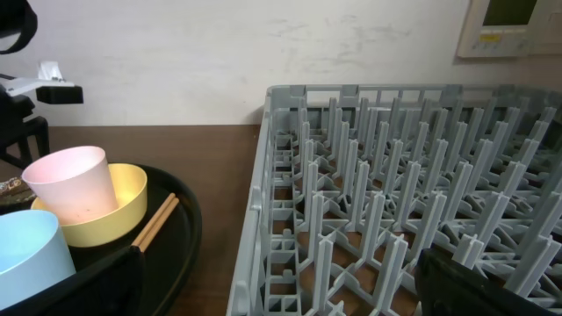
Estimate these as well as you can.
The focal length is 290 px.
* **the pink cup at (71, 180) distance along gripper axis:** 18 centimeters
* **the yellow bowl at (89, 233) forward separation from the fingertips along the gripper's axis:** 17 centimeters
* **side shift to align with the pink cup at (71, 180):** 21 centimeters to the left
* **left or right from the gripper to the large round black tray at (127, 281):** left
* **the light blue cup at (36, 260) side relative to gripper (left/right):** left
* **end effector lateral offset to the yellow bowl at (89, 233):** 20 centimeters to the left
* **camera range to the light blue cup at (36, 260):** 21 centimeters
